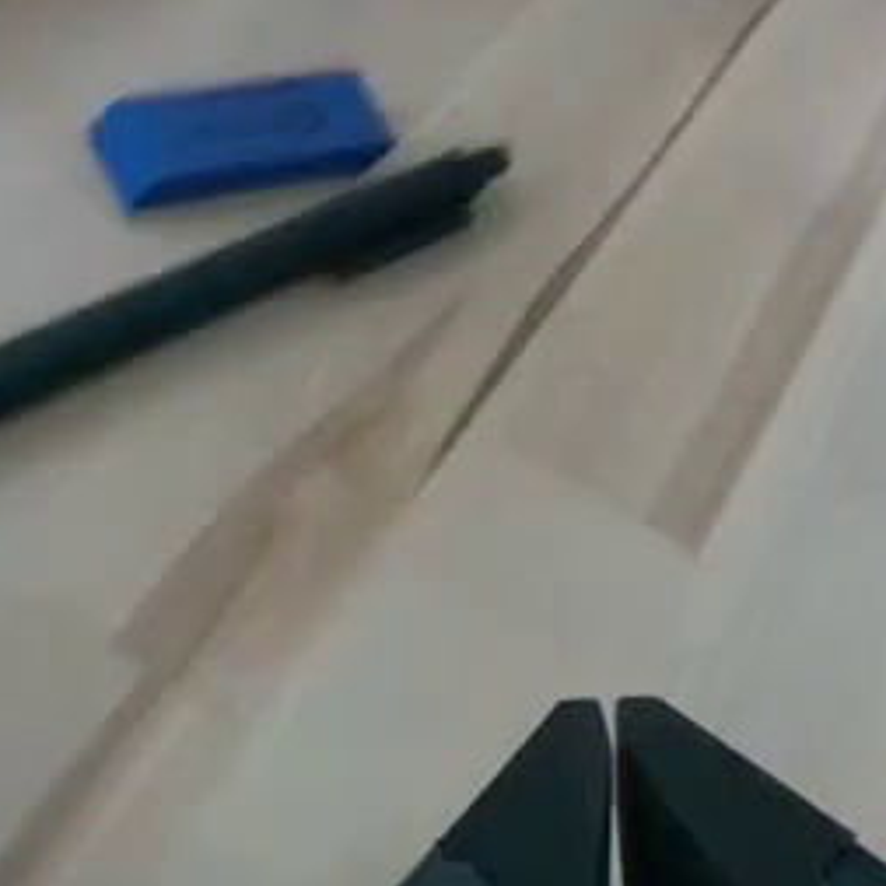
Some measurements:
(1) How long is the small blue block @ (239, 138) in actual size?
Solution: 5.0 cm
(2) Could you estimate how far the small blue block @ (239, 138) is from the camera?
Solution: 19.5 cm
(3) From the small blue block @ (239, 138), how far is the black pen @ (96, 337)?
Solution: 4.9 cm
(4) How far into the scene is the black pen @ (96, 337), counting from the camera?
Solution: 17.0 cm
